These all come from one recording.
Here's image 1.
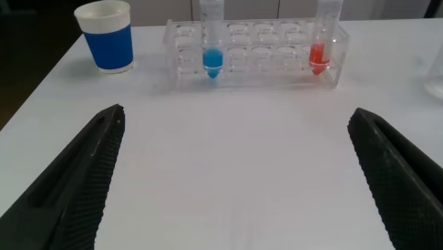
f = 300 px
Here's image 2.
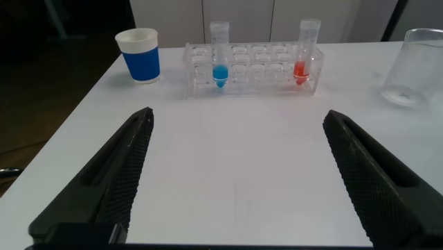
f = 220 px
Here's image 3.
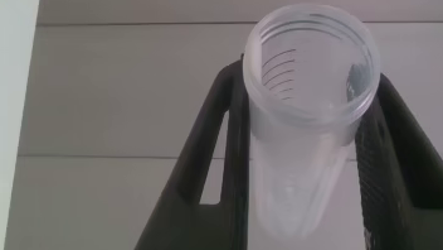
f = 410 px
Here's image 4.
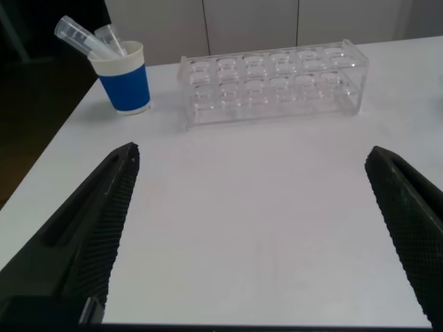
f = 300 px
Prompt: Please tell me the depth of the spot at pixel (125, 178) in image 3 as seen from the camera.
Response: Roughly 110.4 cm

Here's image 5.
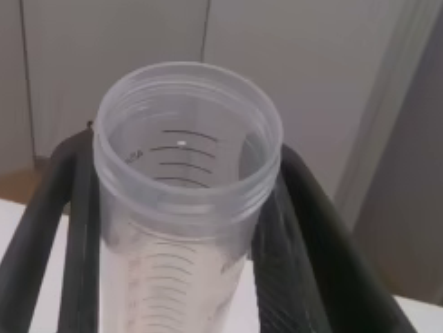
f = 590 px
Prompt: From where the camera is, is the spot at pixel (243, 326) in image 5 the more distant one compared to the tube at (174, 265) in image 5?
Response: Yes

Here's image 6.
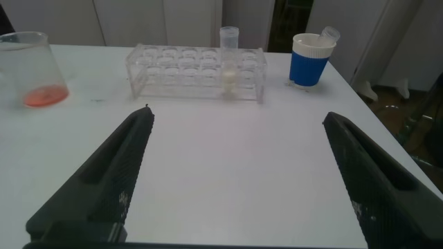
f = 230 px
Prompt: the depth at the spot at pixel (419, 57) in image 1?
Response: Roughly 49.0 cm

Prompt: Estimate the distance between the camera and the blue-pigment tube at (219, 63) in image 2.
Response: Roughly 39.0 cm

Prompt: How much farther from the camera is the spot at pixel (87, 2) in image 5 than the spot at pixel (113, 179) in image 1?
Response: 86.0 cm

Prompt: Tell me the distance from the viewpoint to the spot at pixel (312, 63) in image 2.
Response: Roughly 38.8 cm

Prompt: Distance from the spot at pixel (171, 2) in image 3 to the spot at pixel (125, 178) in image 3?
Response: Roughly 51.2 cm

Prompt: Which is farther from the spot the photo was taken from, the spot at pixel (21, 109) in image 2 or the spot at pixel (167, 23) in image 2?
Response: The spot at pixel (21, 109) in image 2

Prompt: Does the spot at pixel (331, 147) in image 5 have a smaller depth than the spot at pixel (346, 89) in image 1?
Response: No

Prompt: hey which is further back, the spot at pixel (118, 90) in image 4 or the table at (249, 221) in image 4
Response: The spot at pixel (118, 90) in image 4

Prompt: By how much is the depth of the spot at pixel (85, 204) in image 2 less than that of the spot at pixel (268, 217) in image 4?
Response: 21.9 cm

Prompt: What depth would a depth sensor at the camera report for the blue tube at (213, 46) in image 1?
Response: Roughly 39.1 cm

